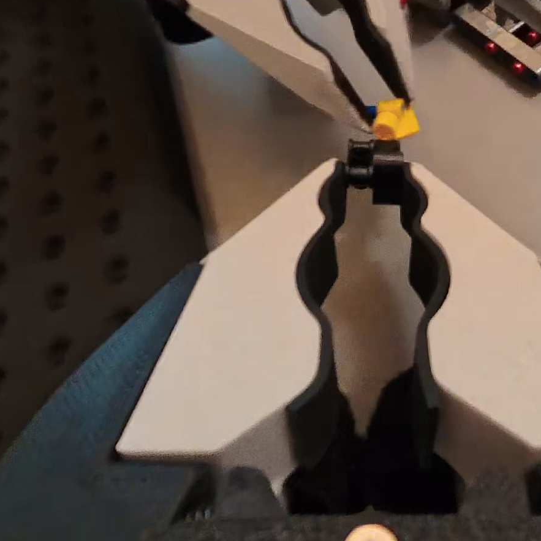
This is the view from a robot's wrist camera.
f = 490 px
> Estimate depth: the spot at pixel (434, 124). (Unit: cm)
18.8
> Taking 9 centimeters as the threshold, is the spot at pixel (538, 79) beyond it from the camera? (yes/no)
Yes
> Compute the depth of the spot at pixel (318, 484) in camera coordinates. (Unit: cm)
15.8
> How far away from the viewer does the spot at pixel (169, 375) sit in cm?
8.0
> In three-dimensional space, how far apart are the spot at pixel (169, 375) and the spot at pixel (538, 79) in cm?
17.6
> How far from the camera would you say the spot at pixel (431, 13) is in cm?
21.0
